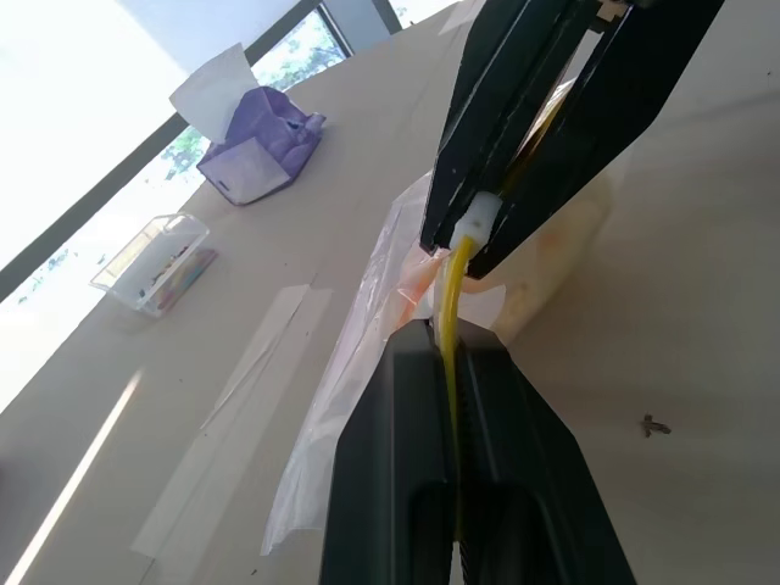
> Along the viewing direction, how far away is the purple tissue box seen at column 272, row 139?
46.0 cm
> The purple tissue box seen at column 272, row 139 — how wide is it in reality?
7.8 cm
> how long is the purple tissue box seen at column 272, row 139
12.3 cm
